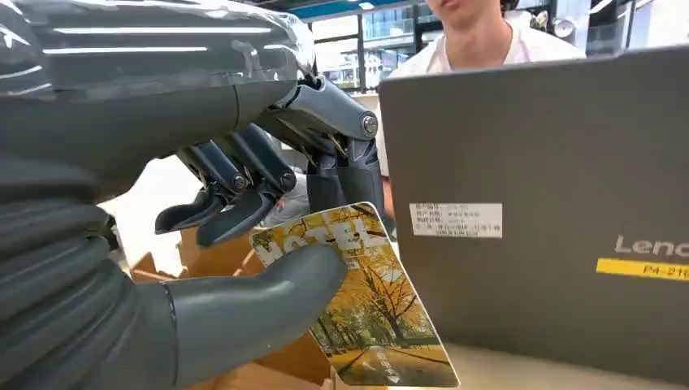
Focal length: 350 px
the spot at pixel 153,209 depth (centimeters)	58.7
